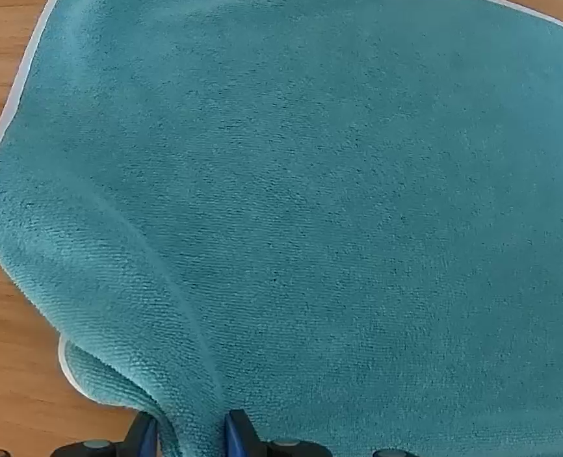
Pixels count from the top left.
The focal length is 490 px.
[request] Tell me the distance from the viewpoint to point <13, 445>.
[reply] 150 millimetres
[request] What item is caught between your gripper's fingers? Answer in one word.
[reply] Towel
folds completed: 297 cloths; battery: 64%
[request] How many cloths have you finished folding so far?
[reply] I have finished folding 297 cloths.
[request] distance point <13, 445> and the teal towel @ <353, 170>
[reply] 174 millimetres
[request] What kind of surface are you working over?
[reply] A brown wooden surface
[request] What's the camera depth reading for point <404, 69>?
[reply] 224 millimetres
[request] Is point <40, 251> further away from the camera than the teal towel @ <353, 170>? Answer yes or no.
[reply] no
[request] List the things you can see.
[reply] Cloth, wood-look surface, dark gripper fingers
